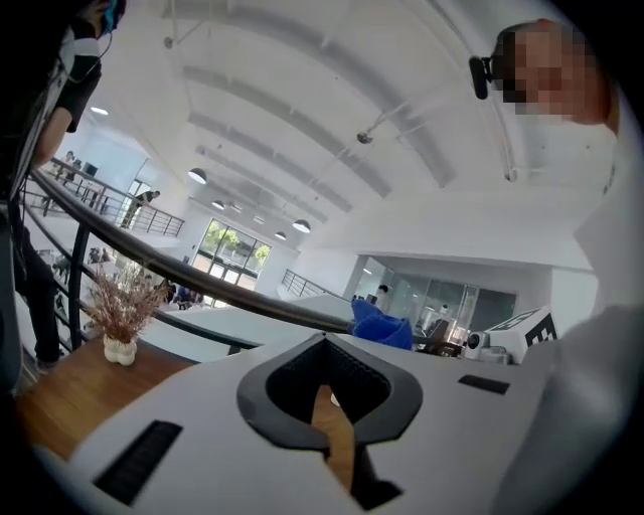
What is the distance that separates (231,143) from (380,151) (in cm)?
362.3

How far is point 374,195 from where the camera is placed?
3.498 m

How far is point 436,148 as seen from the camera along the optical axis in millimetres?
1632

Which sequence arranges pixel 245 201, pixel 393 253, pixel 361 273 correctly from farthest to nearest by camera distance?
pixel 245 201 > pixel 361 273 > pixel 393 253

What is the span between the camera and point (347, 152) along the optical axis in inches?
102.95

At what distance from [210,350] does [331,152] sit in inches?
151.80

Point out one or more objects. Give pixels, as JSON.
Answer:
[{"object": "cloth", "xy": [380, 324]}]

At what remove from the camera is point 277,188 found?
4670 millimetres

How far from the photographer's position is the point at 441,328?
144.7 centimetres

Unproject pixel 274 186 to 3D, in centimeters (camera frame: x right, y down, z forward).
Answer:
(-156.0, -243.8, 462.1)

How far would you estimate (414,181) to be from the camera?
98.31 inches

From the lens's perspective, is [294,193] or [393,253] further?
[294,193]

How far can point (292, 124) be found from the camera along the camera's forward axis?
223.6 centimetres

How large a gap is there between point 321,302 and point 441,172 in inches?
115.05

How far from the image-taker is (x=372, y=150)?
2.320m

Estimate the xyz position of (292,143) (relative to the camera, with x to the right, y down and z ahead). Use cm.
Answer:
(-64.9, -260.9, 287.1)

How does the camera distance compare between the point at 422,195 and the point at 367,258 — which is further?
the point at 367,258

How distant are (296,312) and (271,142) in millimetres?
4030
